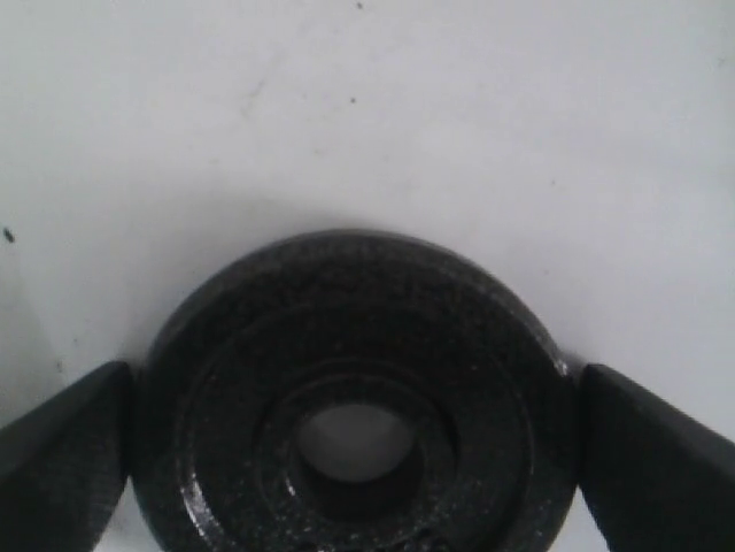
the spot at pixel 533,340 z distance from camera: 105 mm.
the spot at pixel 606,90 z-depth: 108 mm.
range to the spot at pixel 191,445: 106 mm.
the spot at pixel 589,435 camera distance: 112 mm.
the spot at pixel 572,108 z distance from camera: 108 mm.
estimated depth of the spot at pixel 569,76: 107 mm.
